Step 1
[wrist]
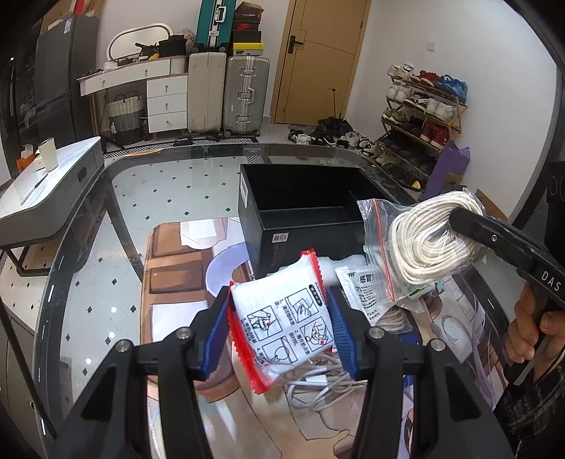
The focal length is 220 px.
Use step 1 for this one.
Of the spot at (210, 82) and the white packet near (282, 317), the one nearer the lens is the white packet near (282, 317).
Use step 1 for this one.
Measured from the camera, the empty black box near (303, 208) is thirteen inches away.
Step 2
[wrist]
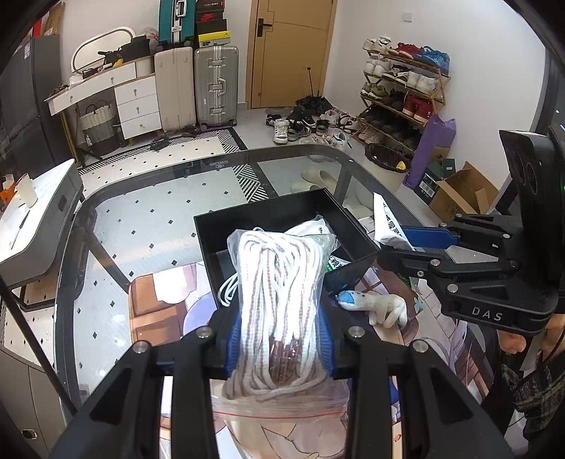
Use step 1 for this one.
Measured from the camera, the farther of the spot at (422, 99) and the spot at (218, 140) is the spot at (218, 140).
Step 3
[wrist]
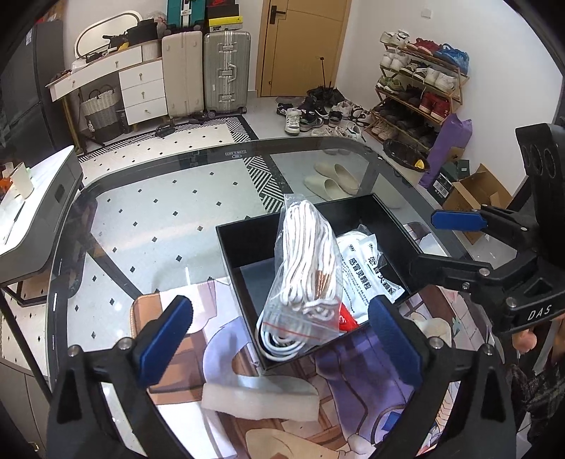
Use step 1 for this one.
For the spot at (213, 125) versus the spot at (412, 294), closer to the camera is the spot at (412, 294).
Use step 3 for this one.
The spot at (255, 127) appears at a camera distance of fifty-six inches.
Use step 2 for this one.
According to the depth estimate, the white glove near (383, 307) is nine inches from the camera.
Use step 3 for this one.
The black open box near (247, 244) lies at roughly eight inches from the camera.
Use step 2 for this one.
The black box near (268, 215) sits eleven inches from the camera.
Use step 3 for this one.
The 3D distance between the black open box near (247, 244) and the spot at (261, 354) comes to four inches.
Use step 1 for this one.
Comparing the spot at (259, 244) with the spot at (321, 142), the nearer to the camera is the spot at (259, 244).
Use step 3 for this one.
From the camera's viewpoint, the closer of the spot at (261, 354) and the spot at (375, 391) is the spot at (261, 354).
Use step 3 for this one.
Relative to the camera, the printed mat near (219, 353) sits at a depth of seven inches.
